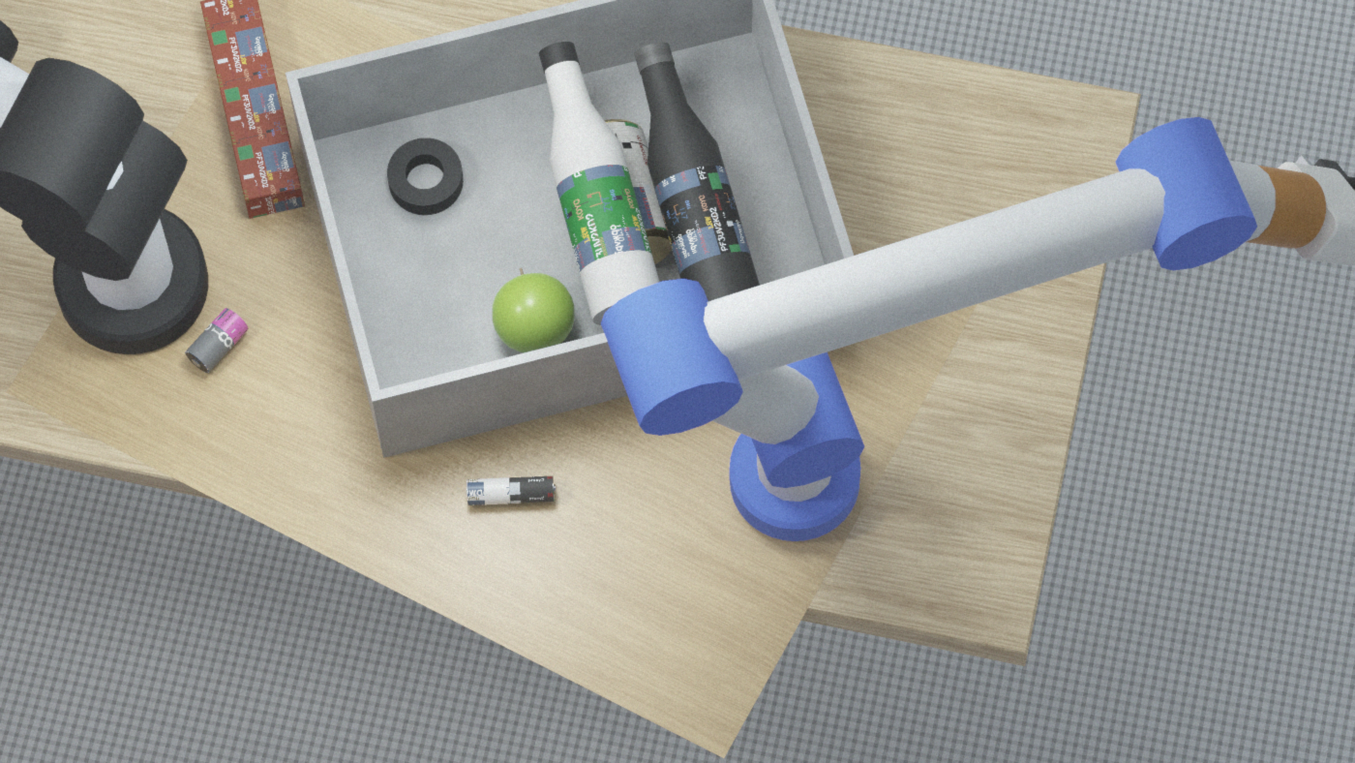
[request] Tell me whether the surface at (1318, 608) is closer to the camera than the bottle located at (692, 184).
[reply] No.
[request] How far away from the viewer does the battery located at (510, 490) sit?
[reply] 354cm.
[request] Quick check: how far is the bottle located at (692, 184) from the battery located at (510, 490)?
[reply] 29cm.
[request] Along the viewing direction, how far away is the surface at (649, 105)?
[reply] 360cm.
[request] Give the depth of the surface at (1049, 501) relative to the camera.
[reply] 356cm.
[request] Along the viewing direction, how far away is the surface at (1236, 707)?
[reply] 423cm.
